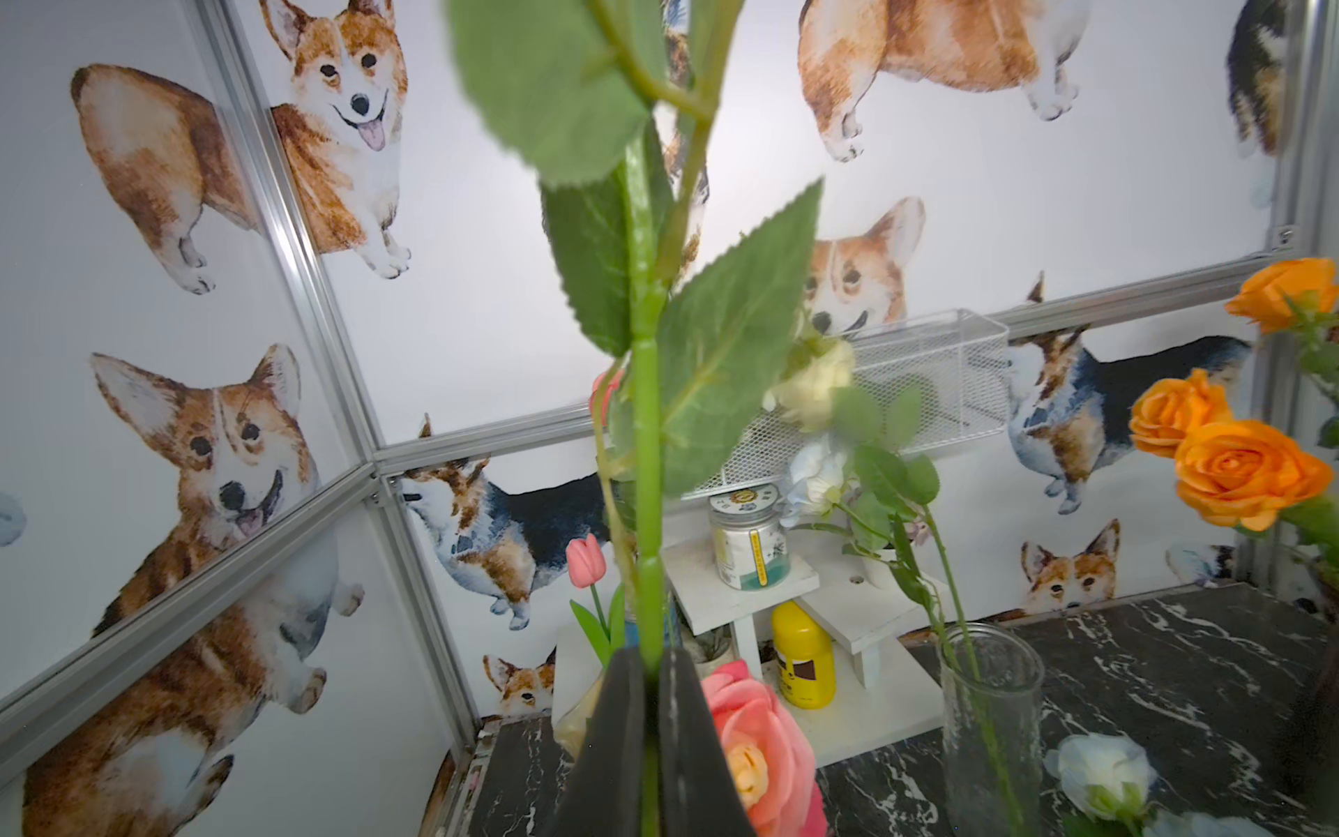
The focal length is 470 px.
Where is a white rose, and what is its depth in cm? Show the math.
Position in the image: (816, 480)
Edge pixels: (788, 478), (843, 487)
Span in pixels = √((843 − 788)² + (487 − 478)²) = 56 px
Actual span ≈ 5.1 cm
Depth = focal length × actual span ÷ span in pixels = 470 × 5.1 ÷ 56 = 42.8 cm
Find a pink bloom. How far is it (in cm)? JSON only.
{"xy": [583, 550], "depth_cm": 45.0}
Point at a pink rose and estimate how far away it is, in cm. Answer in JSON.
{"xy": [769, 754], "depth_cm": 18.9}
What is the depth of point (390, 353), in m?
0.61
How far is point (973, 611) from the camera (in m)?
0.71
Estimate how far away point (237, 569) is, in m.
0.40
